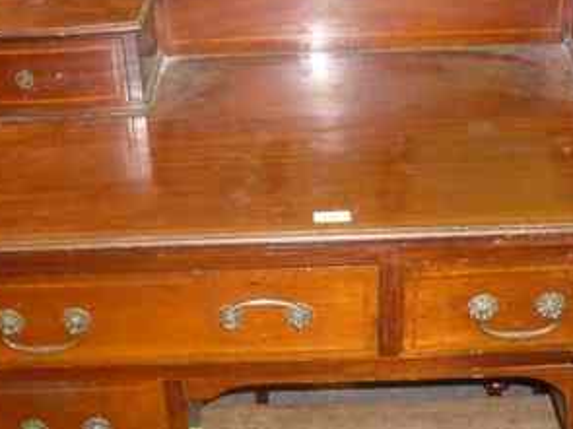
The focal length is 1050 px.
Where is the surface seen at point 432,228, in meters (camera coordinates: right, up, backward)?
(0.19, -0.02, -1.34)

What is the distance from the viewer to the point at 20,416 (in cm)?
151

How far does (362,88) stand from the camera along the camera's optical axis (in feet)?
5.71

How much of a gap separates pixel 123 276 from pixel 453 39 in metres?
0.81

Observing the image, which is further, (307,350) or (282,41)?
(282,41)

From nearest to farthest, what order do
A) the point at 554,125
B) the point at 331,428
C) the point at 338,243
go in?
the point at 338,243
the point at 554,125
the point at 331,428

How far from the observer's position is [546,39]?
1.87 m

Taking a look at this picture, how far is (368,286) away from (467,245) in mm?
146

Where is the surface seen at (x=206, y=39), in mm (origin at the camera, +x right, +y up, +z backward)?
(-139, 305, -1867)

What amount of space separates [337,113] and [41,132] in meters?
0.46

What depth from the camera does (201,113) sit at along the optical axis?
5.52 feet

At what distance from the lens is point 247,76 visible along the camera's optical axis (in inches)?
70.8

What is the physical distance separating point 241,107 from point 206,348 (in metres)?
0.43

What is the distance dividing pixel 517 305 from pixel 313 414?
2.29 ft

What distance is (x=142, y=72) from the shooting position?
5.53ft

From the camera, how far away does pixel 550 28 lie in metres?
1.86

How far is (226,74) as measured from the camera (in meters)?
1.81

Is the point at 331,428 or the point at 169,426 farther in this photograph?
the point at 331,428

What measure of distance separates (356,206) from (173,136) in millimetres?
361

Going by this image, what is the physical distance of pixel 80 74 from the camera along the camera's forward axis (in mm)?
1665

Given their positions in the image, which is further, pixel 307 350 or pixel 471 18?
pixel 471 18

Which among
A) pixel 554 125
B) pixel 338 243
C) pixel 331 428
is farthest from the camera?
pixel 331 428

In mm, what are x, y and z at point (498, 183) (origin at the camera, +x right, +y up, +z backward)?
(292, 43, -1442)
